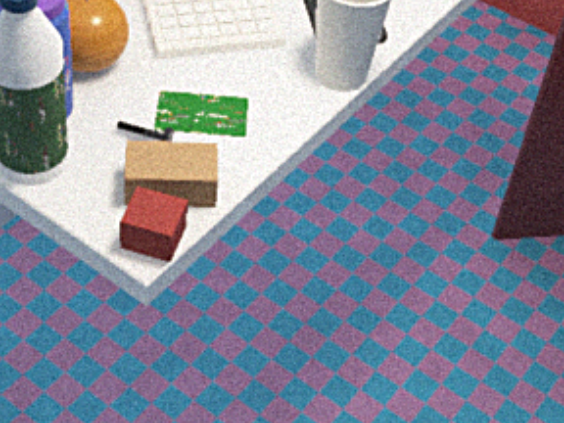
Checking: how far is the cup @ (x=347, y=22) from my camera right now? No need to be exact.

The cup @ (x=347, y=22) sits about 105 centimeters away.

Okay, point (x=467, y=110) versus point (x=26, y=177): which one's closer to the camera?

Point (x=26, y=177) is in front.

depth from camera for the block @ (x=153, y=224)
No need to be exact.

That's 95 centimeters.

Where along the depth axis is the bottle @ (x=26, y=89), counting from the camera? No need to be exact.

Somewhere near 92 centimeters.

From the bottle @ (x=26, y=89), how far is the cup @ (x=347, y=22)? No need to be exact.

It comes to 30 centimeters.

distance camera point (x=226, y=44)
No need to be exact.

Its depth is about 114 centimeters.

